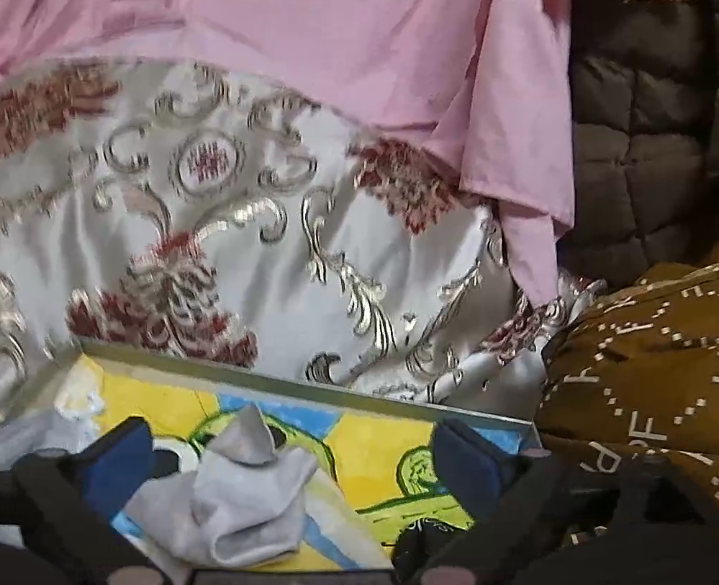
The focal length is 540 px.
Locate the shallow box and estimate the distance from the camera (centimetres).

(x=307, y=387), 36 cm

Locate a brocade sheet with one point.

(x=13, y=257)

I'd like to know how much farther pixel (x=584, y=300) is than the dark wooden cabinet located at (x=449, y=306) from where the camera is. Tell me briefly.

The camera can't see the dark wooden cabinet from here.

